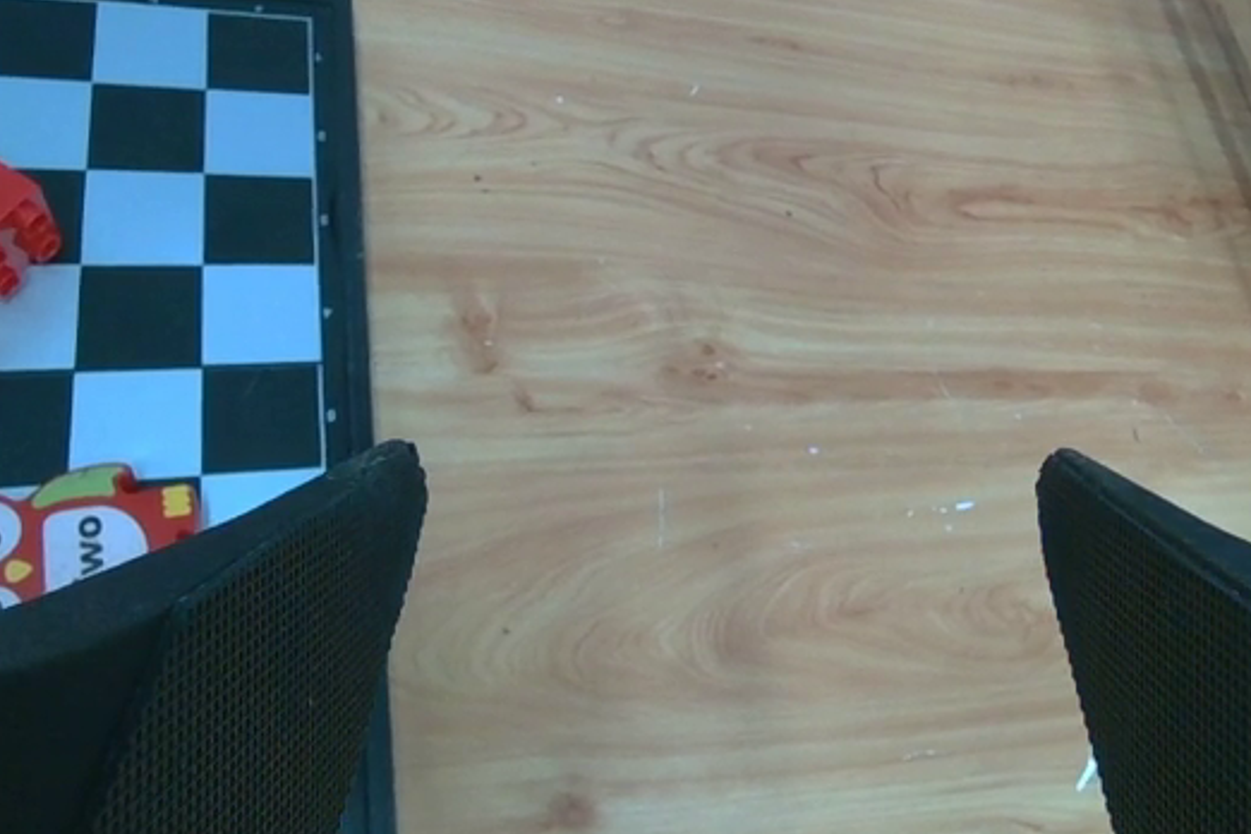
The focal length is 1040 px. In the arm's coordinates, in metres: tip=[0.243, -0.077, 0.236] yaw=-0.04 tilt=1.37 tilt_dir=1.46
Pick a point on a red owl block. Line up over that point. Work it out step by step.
Red owl block: pixel (3, 550)
Where the gripper would land: (498, 693)
Gap right in the image ~ -0.141 m
Gap up in the image ~ 0.019 m
Image right, in the arm's axes = (cos(yaw), sin(yaw)) = (cos(-0.04), sin(-0.04)) = (0.999, -0.040)
Image up, in the arm's axes = (-sin(yaw), cos(yaw)) = (0.040, 0.999)
Move = gap right * image right + gap up * image up = -0.141 * (0.999, -0.040) + 0.019 * (0.040, 0.999) = (-0.140, 0.025) m
Goal = tip + move = (0.243, -0.077) + (-0.140, 0.025) = (0.103, -0.052) m
Distance to move = sqrt((-0.140)**2 + 0.025**2) = 0.142 m
Lined up to begin with (within 0.02 m)? 0.142 >= 0.02, so no
